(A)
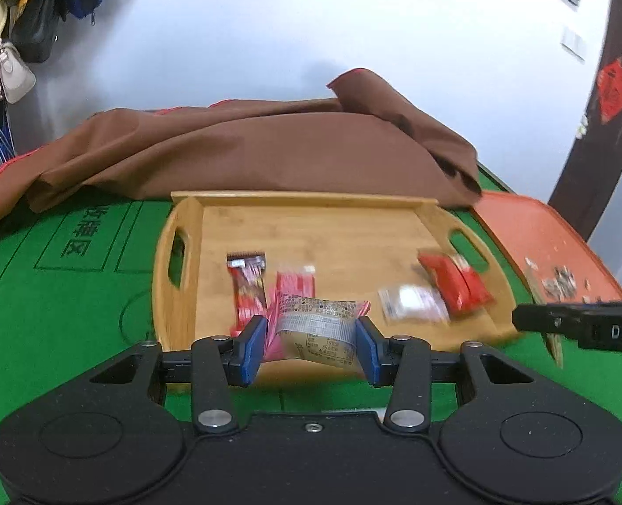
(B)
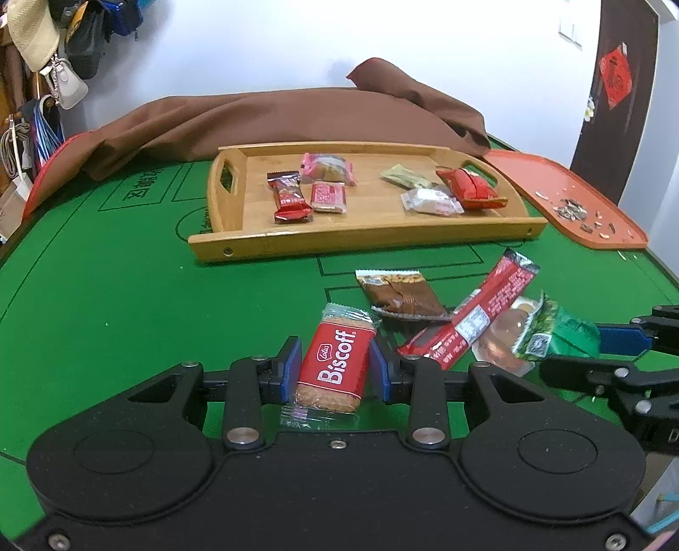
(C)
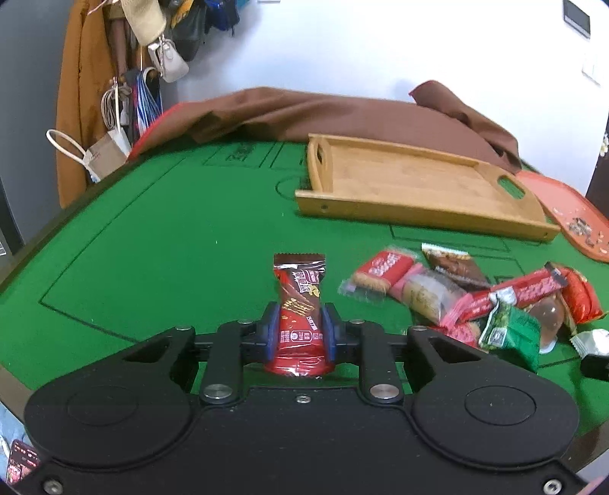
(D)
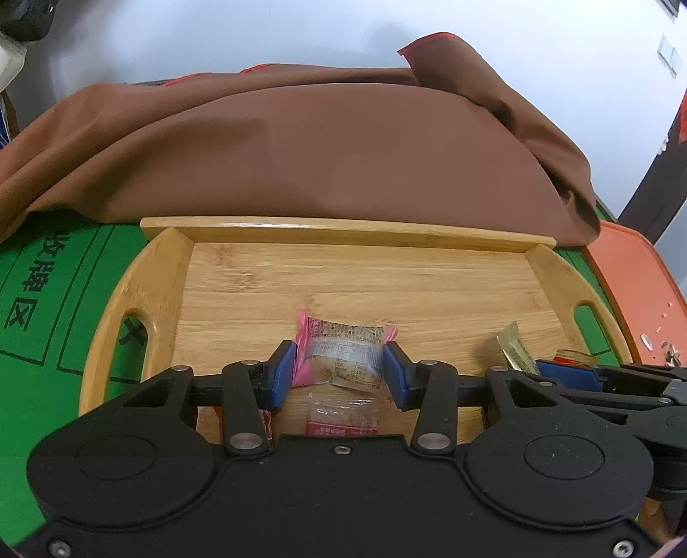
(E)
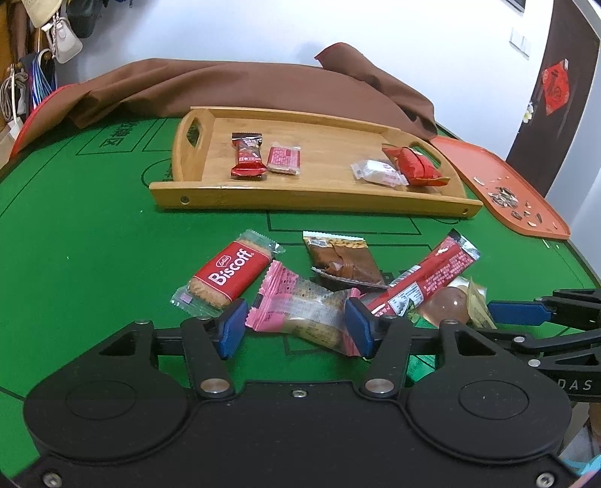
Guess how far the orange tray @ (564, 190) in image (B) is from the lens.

Its depth is about 18.9 in.

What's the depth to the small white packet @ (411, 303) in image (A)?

The small white packet @ (411, 303) in image (A) sits about 11.5 in away.

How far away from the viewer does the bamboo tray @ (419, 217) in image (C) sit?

About 11.7 in.

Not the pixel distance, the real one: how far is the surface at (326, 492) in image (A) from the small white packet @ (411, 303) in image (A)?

Looks like 10.4 in.

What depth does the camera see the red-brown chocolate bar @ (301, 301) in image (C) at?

Somewhere near 6.2 in.

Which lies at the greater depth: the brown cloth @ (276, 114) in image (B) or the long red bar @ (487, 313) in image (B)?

The brown cloth is more distant.

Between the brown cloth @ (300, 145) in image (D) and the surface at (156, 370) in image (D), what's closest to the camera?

The surface at (156, 370) in image (D), it seems.

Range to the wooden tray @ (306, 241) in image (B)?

10.2 in or so.

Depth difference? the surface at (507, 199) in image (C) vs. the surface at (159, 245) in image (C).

It's 5.0 in farther away.

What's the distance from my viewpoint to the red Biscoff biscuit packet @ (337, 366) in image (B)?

Estimated at 5.6 in.

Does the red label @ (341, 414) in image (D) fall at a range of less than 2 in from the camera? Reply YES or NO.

NO.

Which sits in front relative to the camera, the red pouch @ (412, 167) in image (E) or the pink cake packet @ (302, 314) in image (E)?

The pink cake packet is the nearer one.

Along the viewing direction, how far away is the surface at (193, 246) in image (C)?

Roughly 10.0 in.

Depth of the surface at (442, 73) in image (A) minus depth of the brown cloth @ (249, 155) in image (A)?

That's about 17.5 in.

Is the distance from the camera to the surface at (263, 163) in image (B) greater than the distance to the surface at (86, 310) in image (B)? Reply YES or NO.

YES.

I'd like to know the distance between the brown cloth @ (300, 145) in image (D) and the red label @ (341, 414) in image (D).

It comes to 7.6 in.

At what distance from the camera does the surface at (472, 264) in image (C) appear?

9.0 in, roughly.

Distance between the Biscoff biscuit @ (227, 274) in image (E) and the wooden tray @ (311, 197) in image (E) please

It comes to 4.4 in.

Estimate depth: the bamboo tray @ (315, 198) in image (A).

The depth is 16.6 in.

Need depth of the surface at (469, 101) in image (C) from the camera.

I'd say 34.4 in.

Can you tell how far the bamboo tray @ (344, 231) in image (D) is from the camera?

Somewhere near 9.2 in.

